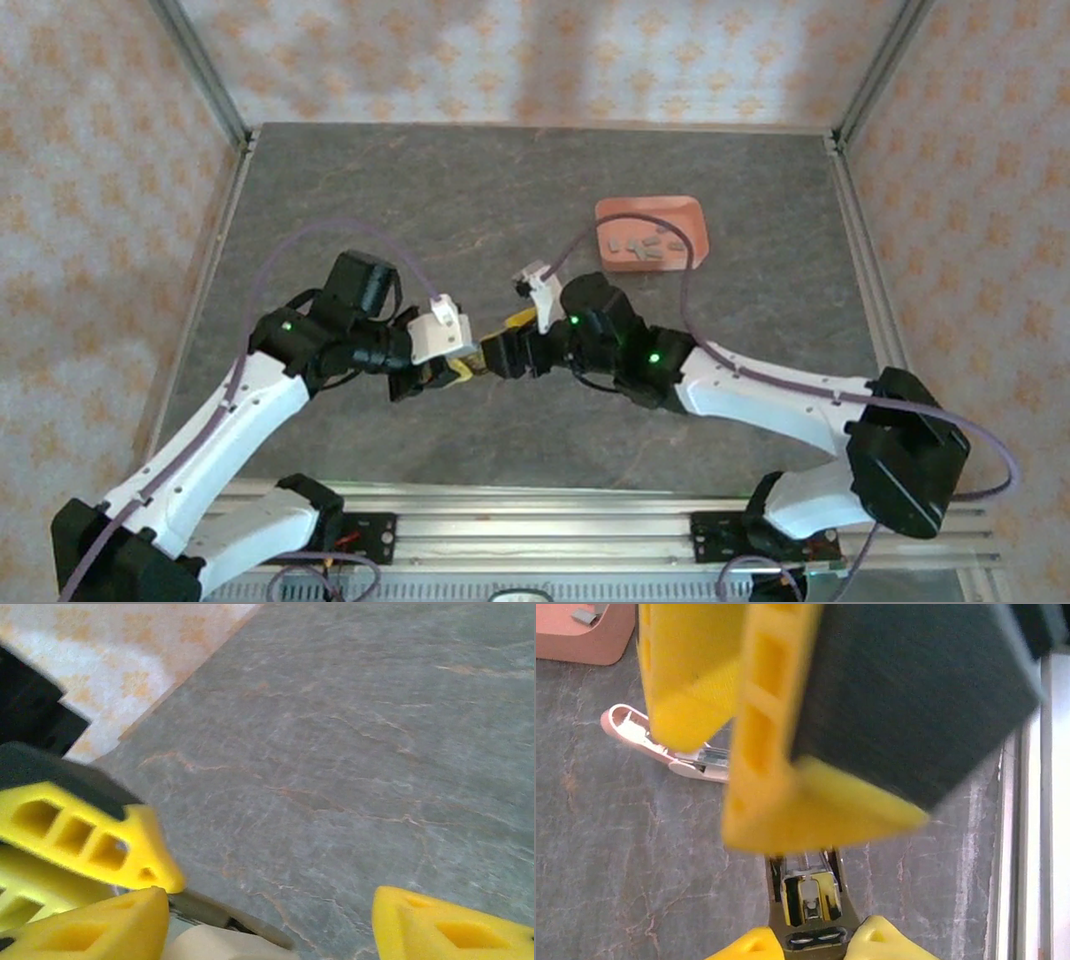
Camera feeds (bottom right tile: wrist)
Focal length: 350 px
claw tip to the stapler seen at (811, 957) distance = 19 mm
